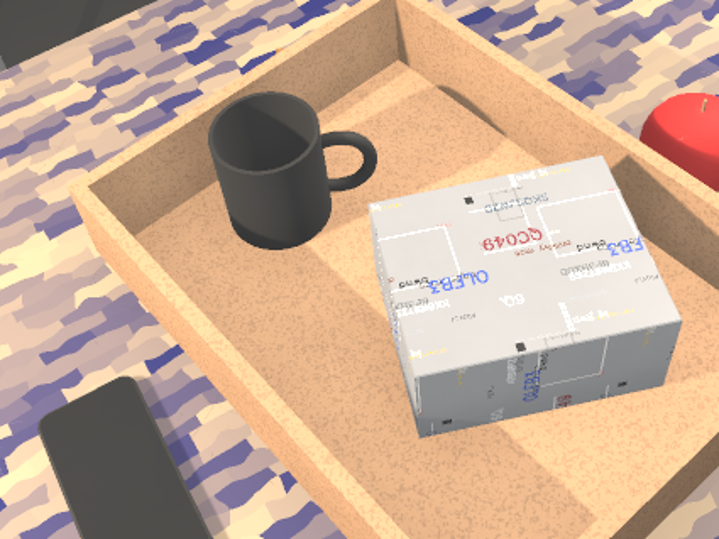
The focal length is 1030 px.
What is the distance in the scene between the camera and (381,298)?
2.311 feet

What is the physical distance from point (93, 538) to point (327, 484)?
0.155 metres

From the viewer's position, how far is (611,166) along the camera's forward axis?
2.283 ft

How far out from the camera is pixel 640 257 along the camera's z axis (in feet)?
2.015

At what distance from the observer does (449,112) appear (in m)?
0.799

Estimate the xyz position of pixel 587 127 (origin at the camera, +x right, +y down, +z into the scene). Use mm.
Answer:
(154, -96, 690)

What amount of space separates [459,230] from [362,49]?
228 millimetres

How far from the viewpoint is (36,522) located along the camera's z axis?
634 millimetres

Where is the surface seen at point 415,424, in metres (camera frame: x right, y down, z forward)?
(0.035, 0.096, 0.649)

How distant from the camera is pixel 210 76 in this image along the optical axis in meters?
0.848

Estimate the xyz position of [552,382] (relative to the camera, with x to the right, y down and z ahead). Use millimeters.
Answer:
(114, 66, 618)

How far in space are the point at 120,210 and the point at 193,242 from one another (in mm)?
57

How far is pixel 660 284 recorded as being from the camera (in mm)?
602

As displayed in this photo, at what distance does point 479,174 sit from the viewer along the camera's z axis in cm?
76.0

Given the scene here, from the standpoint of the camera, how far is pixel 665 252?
708 mm

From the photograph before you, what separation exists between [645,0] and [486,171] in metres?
0.234
